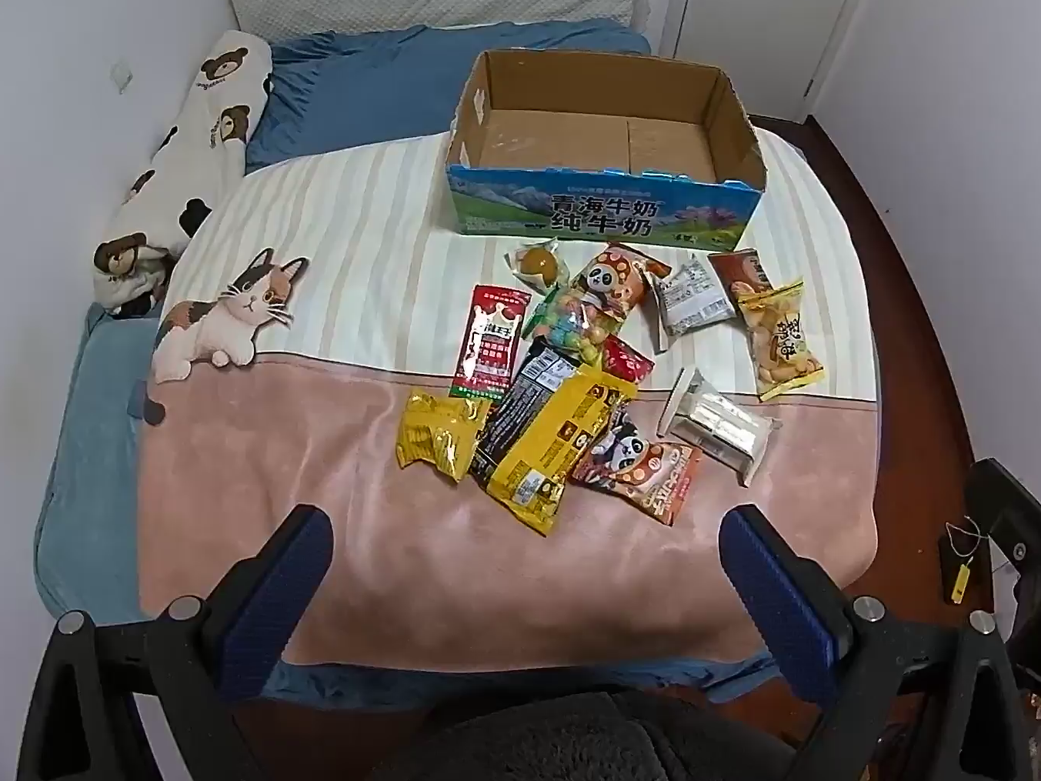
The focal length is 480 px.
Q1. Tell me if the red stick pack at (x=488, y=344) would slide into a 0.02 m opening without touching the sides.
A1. No.

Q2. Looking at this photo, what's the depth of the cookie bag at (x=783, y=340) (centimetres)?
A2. About 34.7 cm.

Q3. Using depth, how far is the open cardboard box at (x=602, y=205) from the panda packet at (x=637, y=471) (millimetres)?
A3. About 200 mm.

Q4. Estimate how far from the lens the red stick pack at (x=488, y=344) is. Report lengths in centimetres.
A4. About 36.2 cm.

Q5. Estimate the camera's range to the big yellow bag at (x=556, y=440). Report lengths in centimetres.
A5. About 32.4 cm.

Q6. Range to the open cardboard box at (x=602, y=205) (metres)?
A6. About 0.346 m.

